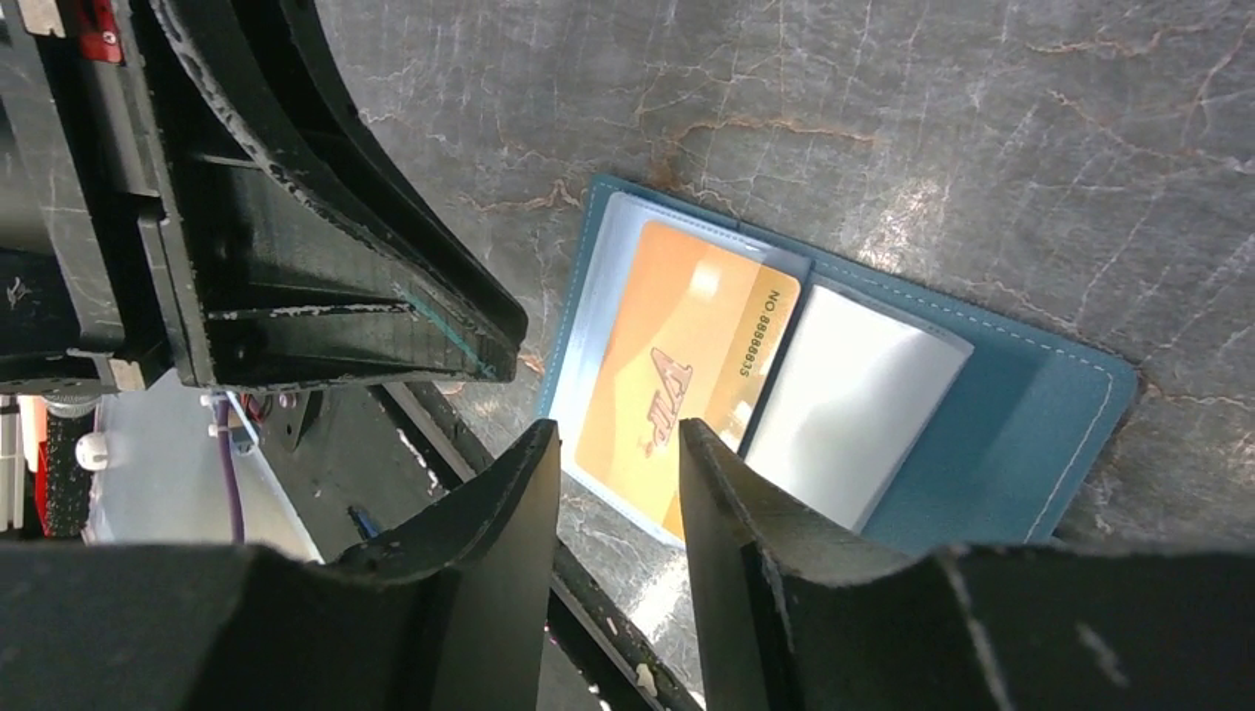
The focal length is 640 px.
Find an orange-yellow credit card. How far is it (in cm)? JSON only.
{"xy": [708, 302], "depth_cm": 18.1}
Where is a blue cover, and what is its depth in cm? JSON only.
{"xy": [995, 467], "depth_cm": 15.0}
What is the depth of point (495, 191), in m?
0.257
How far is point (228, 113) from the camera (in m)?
0.132
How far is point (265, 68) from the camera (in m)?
0.159
